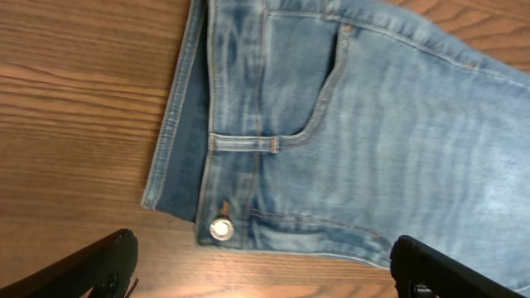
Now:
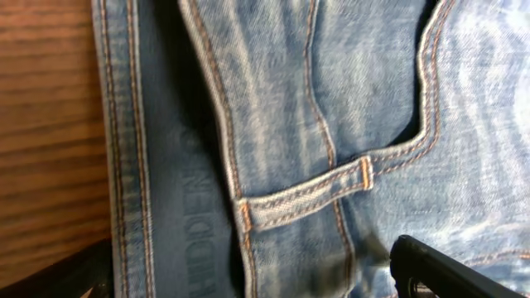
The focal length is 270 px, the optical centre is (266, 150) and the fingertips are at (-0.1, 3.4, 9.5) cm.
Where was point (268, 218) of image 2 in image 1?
[221, 145]
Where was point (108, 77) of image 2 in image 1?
[177, 74]
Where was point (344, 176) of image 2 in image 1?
[261, 141]
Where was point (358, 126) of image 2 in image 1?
[275, 122]
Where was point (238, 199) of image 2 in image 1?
[211, 133]
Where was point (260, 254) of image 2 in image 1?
[214, 160]
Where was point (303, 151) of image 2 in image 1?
[243, 122]
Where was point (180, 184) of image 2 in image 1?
[190, 123]
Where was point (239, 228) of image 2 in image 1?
[209, 146]
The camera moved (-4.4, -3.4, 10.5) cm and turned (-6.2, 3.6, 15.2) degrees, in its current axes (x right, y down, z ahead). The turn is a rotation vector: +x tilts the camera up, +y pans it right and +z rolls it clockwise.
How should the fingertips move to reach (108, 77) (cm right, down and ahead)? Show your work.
Match in image 1: (177, 74)
Lens distortion: small
Without the rotation = (177, 74) rotated by (6.2, -3.6, -15.2) degrees = (133, 70)
Disparity in x = 133 - 108 = 25 px
Pixels from centre = 133 - 266 = -133 px
Depth = (focal length * move right - pixels from centre * move ahead) / disparity = (270 * (-4.4) - (-133) * 10.5) / 25 = (-1188 - (-1396.5)) / 25 = 208.5 / 25 = 8.3 cm
Right of the camera = (x - centre x) * depth / focal length = (108 - 266) * 8.3 / 270 = -4.9 cm
Down from the camera = (y - centre y) * depth / focal length = (77 - 150) * 8.3 / 270 = -2.2 cm
Offset = (right, down, depth) - fingertips = (-4.9, -2.2, 8.3) - (-0.1, 3.4, 9.5) = (-4.8, -5.6, -1.2) cm
Between the fingers? no
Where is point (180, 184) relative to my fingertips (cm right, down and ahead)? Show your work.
Match in image 1: (190, 123)
Lens distortion: small
Without the rotation = (190, 123) rotated by (6.2, -3.6, -15.2) degrees = (162, 117)
Disparity in y = 117 - 184 = -67 px
Pixels from centre = 117 - 150 = -33 px
Depth = (focal length * move down - pixels from centre * move ahead) / disparity = (270 * (-3.4) - (-33) * 10.5) / (-67) = (-918 - (-346.5)) / (-67) = -571.5 / (-67) = 8.5 cm
Right of the camera = (x - centre x) * depth / focal length = (180 - 266) * 8.5 / 270 = -2.7 cm
Down from the camera = (y - centre y) * depth / focal length = (184 - 150) * 8.5 / 270 = 1.1 cm
Offset = (right, down, depth) - fingertips = (-2.7, 1.1, 8.5) - (-0.1, 3.4, 9.5) = (-2.6, -2.3, -1.0) cm
Between the fingers? no
